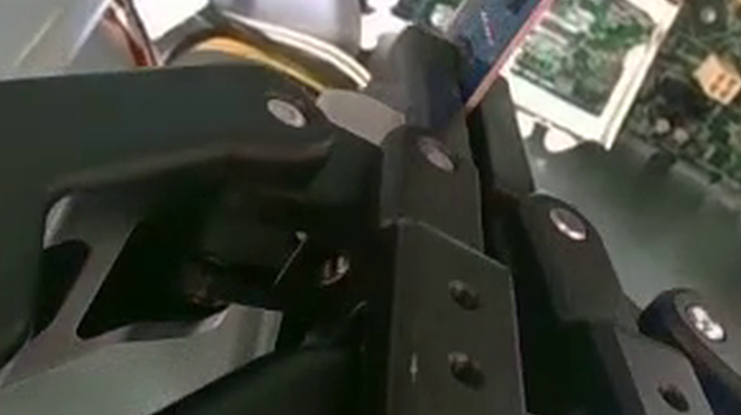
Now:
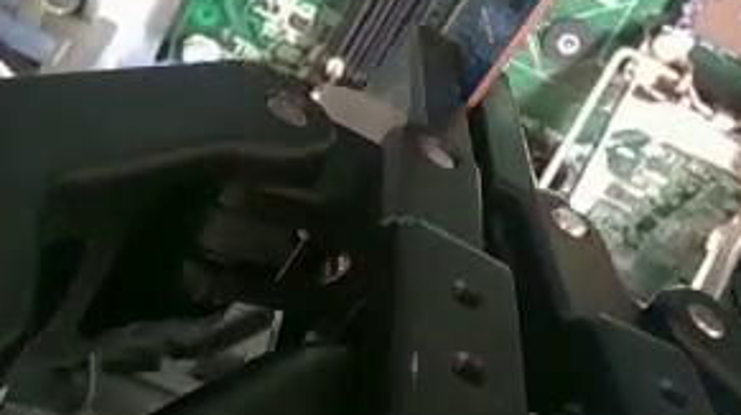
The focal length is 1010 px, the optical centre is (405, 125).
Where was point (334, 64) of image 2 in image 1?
out of view
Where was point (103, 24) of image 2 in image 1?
out of view
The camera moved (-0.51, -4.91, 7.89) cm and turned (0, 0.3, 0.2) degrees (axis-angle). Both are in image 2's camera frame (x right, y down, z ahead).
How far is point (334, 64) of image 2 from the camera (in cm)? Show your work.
Match in image 1: out of view, so can't triangulate
Depth by eye ≈ 22.8 cm
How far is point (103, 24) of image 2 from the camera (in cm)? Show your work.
Match in image 1: out of view, so can't triangulate
Depth by eye ≈ 22.7 cm
